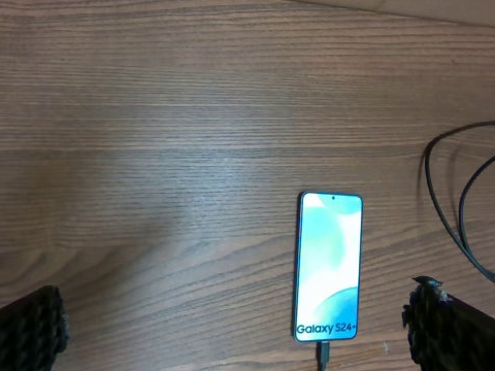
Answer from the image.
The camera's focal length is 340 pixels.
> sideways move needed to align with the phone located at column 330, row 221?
11.1cm to the right.
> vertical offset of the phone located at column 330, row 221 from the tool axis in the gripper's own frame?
11.9cm down.
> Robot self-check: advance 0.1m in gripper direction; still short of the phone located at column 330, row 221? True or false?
True.
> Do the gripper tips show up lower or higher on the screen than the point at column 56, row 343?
Higher.
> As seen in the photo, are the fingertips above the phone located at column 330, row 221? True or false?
False.
